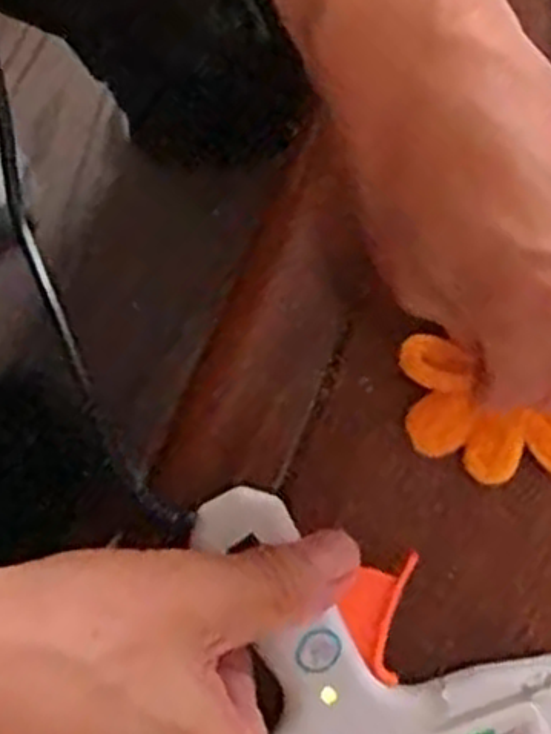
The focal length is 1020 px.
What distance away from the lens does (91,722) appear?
0.26 metres

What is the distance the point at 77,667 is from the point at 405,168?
5.98 inches

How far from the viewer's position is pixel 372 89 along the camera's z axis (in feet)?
0.89

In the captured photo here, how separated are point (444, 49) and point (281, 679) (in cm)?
20.1

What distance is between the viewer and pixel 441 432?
35.7 centimetres

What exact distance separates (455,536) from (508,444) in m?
0.04

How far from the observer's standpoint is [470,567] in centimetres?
35.7

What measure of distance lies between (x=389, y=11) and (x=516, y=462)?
0.16 meters

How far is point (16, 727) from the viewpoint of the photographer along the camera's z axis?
0.824ft

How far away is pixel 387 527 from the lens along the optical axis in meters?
0.36

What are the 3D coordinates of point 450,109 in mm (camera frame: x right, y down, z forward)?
(47, -70, 270)

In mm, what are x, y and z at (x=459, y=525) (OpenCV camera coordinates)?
(64, 54, 360)

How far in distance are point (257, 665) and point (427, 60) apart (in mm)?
199

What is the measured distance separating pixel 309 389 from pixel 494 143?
0.414 ft

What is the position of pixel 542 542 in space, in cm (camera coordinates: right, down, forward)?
(9.2, 6.0, 35.6)

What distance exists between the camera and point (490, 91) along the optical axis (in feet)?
0.89

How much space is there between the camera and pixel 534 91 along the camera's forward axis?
27.4 cm

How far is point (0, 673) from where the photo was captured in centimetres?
24.9
